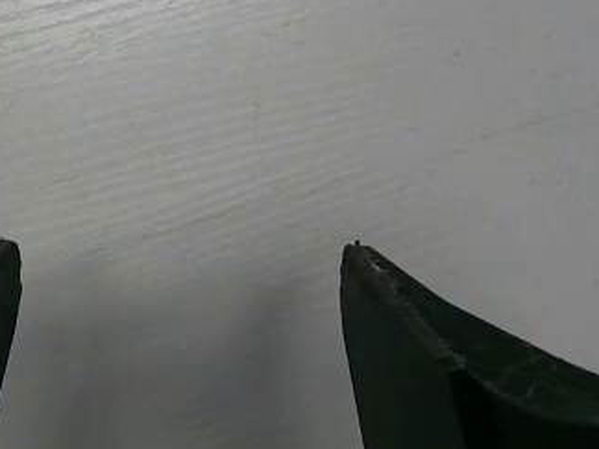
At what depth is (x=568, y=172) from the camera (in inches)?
8.74

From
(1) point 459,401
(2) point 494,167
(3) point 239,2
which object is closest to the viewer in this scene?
(1) point 459,401

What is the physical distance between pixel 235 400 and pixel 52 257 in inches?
2.64

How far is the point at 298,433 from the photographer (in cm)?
21.9

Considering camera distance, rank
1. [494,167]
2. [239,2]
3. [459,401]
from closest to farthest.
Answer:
[459,401] < [239,2] < [494,167]

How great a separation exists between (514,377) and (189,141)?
0.133 m

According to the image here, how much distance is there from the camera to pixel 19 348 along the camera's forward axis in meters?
0.199

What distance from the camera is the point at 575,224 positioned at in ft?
0.738

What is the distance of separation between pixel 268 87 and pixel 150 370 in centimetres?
8.7

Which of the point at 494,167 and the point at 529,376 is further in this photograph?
the point at 494,167

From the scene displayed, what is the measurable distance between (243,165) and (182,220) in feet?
0.076

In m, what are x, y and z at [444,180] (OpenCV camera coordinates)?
(0.041, -0.013, 0.215)

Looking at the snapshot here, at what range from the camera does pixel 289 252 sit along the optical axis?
210 millimetres

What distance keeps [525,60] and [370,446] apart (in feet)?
0.433

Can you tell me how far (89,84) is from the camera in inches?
7.56

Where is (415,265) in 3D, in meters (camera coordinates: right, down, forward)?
(0.033, 0.011, 0.217)

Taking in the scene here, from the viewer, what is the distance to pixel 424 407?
0.096 meters

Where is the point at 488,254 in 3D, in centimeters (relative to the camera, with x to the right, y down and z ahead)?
(5.4, 0.8, 22.1)

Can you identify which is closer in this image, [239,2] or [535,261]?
[239,2]

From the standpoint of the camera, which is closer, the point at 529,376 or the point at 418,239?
the point at 529,376

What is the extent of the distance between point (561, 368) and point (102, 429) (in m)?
0.152

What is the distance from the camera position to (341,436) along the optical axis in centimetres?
22.1

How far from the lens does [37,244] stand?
0.196m
